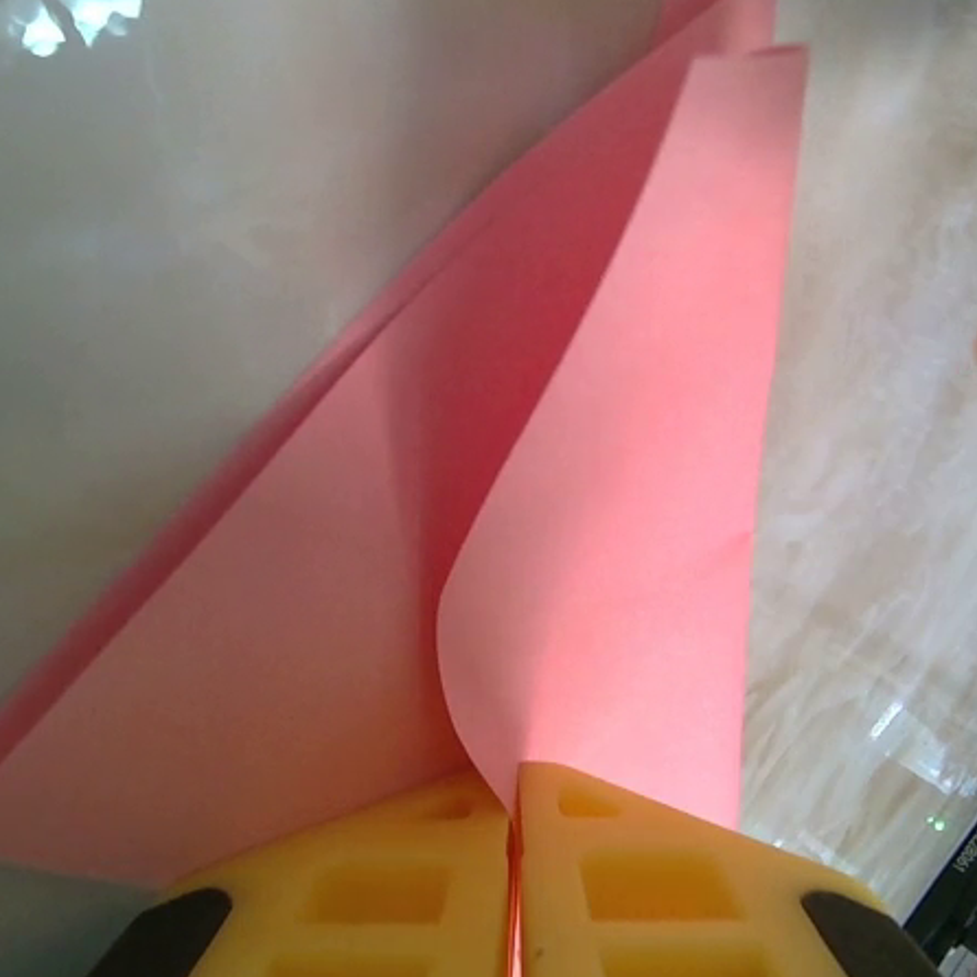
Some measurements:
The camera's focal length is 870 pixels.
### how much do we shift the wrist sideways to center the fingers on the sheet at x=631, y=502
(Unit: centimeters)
1.1 centimeters right

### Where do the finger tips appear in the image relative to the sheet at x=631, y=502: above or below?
below

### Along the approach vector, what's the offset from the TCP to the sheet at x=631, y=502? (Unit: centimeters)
0.6 centimeters

